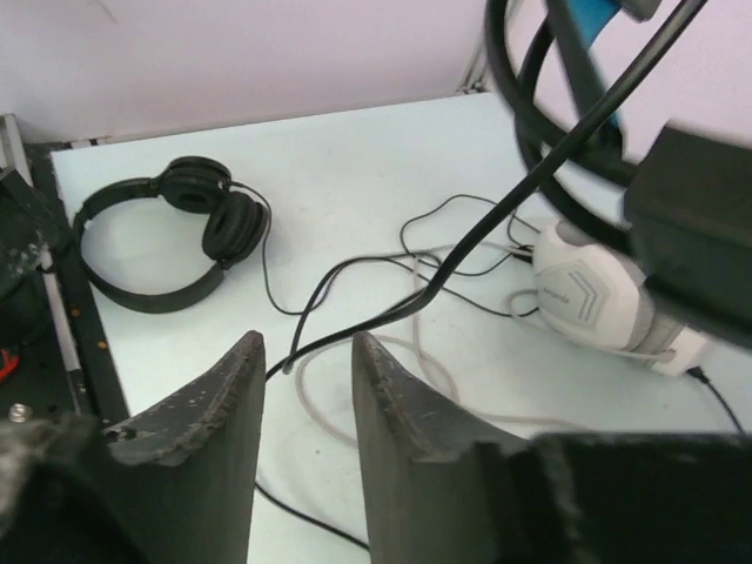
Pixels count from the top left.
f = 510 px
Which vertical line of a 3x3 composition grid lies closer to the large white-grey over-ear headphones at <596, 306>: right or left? Right.
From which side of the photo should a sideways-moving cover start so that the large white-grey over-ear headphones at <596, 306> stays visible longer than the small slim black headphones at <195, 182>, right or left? Left.
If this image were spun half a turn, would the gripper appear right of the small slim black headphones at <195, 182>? No.
